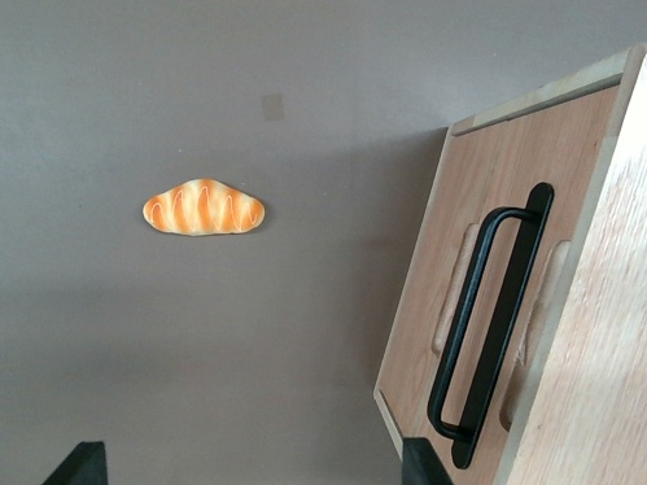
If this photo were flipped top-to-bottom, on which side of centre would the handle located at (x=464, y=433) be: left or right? right
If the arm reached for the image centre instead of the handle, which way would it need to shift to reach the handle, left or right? right
